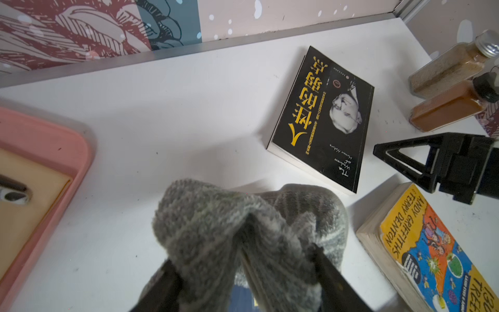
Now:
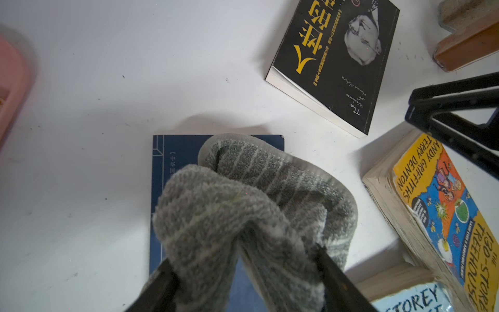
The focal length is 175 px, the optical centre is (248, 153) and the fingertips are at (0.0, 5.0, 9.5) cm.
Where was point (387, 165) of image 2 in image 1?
[375, 222]
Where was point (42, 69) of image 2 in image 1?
[100, 149]
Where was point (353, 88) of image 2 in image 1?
[340, 153]
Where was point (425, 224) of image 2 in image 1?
[416, 280]
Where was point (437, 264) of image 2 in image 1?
out of view
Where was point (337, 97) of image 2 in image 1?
[327, 162]
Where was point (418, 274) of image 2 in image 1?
out of view
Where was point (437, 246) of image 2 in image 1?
[432, 303]
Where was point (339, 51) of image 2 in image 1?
[326, 124]
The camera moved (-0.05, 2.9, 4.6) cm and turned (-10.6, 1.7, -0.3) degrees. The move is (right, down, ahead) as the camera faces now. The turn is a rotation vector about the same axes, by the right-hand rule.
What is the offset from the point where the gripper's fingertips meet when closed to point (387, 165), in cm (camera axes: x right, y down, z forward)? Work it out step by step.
In image 1: (375, 222)
Lens distortion: small
Without the rotation = (375, 222) rotated by (10.6, -1.7, 0.3) degrees = (361, 186)
Parallax in x = 361 - 387 = -26 px
Pixels from centre = 361 - 248 = 113 px
Depth = (focal length * move right - pixels from centre * move ahead) / parallax = (175 * (-0.05) - 113 * 4.6) / (-26) = (-8.75 - 519.8) / (-26) = -528.55 / (-26) = 20.3 cm
Right of the camera = (x - centre x) * depth / focal length = (387 - 248) * 20.3 / 175 = 16.1 cm
Down from the camera = (y - centre y) * depth / focal length = (165 - 153) * 20.3 / 175 = 1.4 cm
From the fingertips = (right, down, depth) - fingertips = (16.1, 1.4, 20.3) - (0.0, 5.0, 9.5) = (16.1, -3.6, 10.8) cm
Between the fingers? no
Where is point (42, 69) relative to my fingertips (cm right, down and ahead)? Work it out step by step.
In image 1: (100, 149)
Lens distortion: small, but non-square pixels can throw off triangulation
Estimated depth: about 15.8 cm
Right of the camera: about -18.7 cm
Down from the camera: about -7.1 cm
From the fingertips = (right, down, depth) - fingertips = (-18.7, -7.1, 15.8) - (0.0, 5.0, 9.5) = (-18.7, -12.1, 6.3) cm
Between the fingers? no
